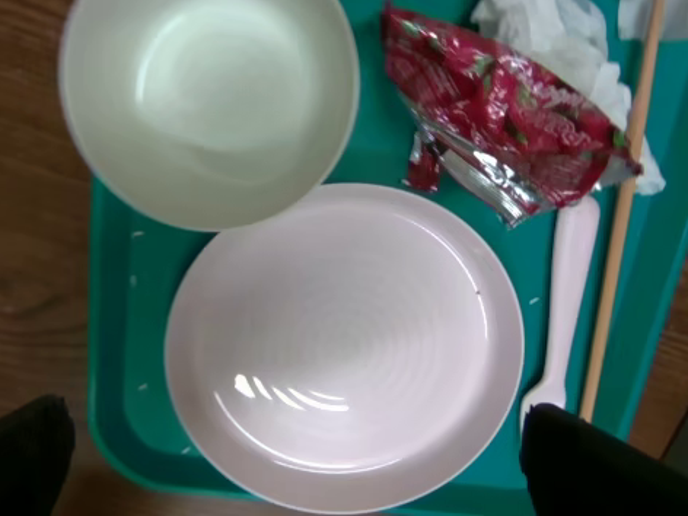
(1) What move do the gripper fingers need, in their own frame, to reach the small white bowl located at (x=212, y=73)? Roughly is fine. Use a full sentence.
Solution: In the end effector's own frame, reaching the small white bowl located at (x=212, y=73) takes a move of 4 cm to the left, 5 cm up and 17 cm forward.
(2) fingertips to the plate located at (x=344, y=349), forward component along the gripper's pointing direction only? Roughly is fine. Use a full sentence.
Solution: Depth-wise, along the approach, the plate located at (x=344, y=349) lies in front of the fingers by 14 cm.
(3) how much do we shift the wrist sideways to center the fingers on the plate located at (x=344, y=349)
Roughly is fine. Use a full sentence.
Solution: The off-center distance of the plate located at (x=344, y=349) from the gripper centerline is 3 cm to the right.
